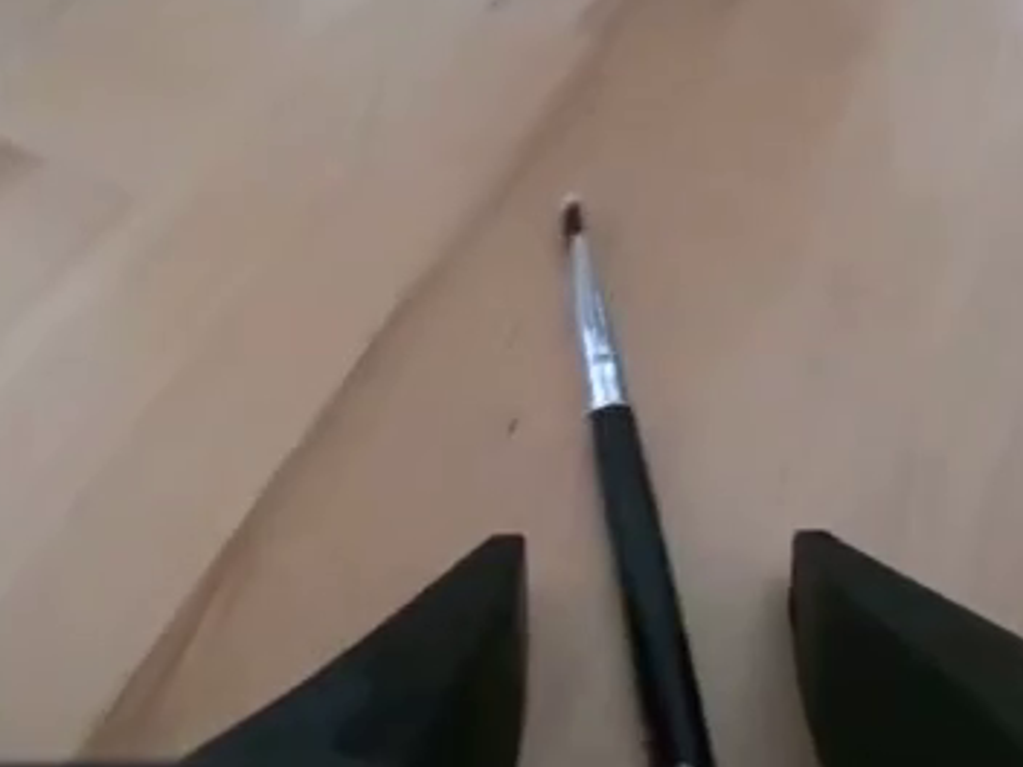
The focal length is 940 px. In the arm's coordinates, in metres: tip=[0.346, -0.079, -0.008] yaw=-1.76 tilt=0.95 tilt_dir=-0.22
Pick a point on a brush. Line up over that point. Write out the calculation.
Brush: at (629, 518)
Going straight down, the gripper lands at: (663, 586)
Error right in the image ≈ -0.004 m
Error up in the image ≈ 0.008 m
Image right, in the arm's axes = (cos(yaw), sin(yaw)) = (cos(-1.76), sin(-1.76)) = (-0.188, -0.982)
Image up, in the arm's axes = (-sin(yaw), cos(yaw)) = (0.982, -0.188)
Move = error right × image right + error up × image up = -0.004 × (-0.188, -0.982) + 0.008 × (0.982, -0.188) = (0.009, 0.002) m
Target = tip + move = (0.346, -0.079) + (0.009, 0.002) = (0.355, -0.077) m
Distance to move = √(0.009² + 0.002²) = 0.009 m
Lined up to begin with (within 0.02 m)? 0.009 < 0.02, so yes
